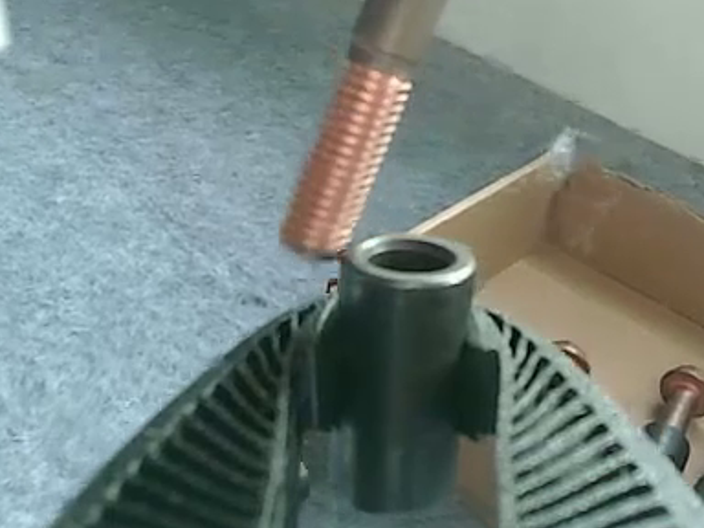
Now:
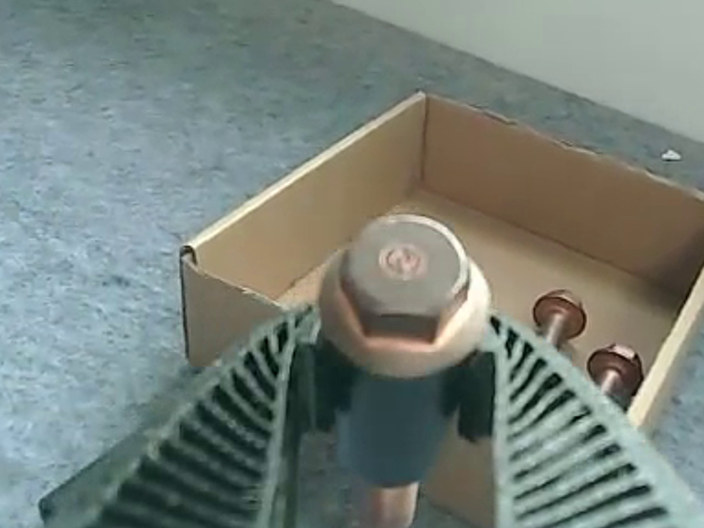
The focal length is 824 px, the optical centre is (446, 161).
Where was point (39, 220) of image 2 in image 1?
[186, 234]
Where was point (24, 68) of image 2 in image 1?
[179, 87]
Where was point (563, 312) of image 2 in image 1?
[692, 389]
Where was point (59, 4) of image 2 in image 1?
[212, 29]
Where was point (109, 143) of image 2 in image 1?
[252, 167]
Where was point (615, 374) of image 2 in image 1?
out of view
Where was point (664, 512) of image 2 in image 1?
on the gripper
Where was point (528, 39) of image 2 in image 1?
[661, 105]
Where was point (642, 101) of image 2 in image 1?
out of view
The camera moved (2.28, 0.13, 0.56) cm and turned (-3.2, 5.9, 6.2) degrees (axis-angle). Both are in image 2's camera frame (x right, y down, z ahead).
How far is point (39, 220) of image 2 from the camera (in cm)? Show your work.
Match in image 1: (186, 234)
Lens distortion: small
With the camera's turn undone = (186, 234) rotated by (3.2, -5.9, -6.2) degrees = (98, 223)
Disparity in x = 98 - 39 = 59 px
Pixels from centre = 98 - 446 = -348 px
Depth = (focal length * move right - pixels from centre * move ahead) / disparity = (824 * 2.28 - (-348) * 0.56) / 59 = (1878.72 - (-194.88)) / 59 = 2073.6 / 59 = 35.1 cm
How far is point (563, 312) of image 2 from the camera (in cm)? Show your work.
Match in image 1: (692, 389)
Lens distortion: small
With the camera's turn undone = (692, 389) rotated by (3.2, -5.9, -6.2) degrees = (619, 313)
Disparity in x = 619 - 563 = 56 px
Pixels from centre = 619 - 446 = 173 px
Depth = (focal length * move right - pixels from centre * move ahead) / disparity = (824 * 2.28 - 173 * 0.56) / 56 = (1878.72 - 96.88) / 56 = 1781.84 / 56 = 31.8 cm
